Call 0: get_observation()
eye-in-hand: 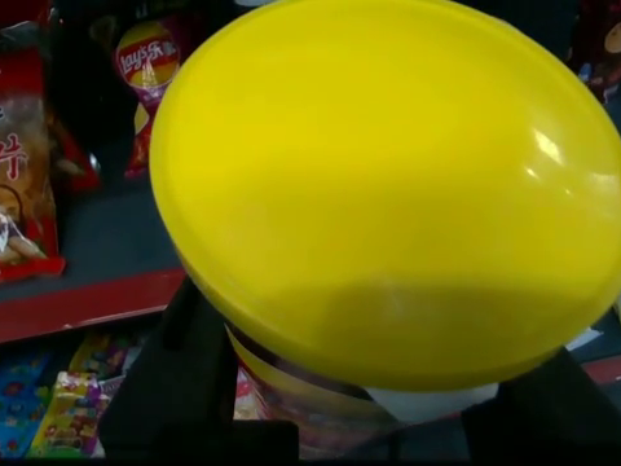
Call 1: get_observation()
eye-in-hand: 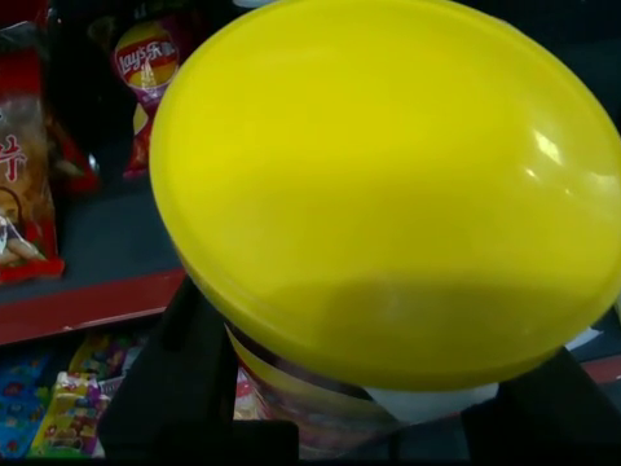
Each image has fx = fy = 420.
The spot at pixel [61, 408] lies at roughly 74.5 centimetres from the camera.
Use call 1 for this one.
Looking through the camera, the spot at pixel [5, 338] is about 41.5 centimetres away.
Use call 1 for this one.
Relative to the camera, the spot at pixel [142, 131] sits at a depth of 51.0 centimetres.
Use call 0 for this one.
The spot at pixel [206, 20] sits 50.6 centimetres from the camera.
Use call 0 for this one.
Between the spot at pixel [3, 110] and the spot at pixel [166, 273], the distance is 27.4 centimetres.
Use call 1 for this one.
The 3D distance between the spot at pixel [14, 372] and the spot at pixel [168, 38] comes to 74.0 centimetres.
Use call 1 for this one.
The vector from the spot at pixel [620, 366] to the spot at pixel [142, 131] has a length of 82.7 centimetres.
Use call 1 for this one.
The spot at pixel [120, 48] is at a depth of 48.7 centimetres.
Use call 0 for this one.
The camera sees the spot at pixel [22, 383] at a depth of 80.8 centimetres.
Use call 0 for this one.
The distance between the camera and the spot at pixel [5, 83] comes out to 47.4 centimetres.
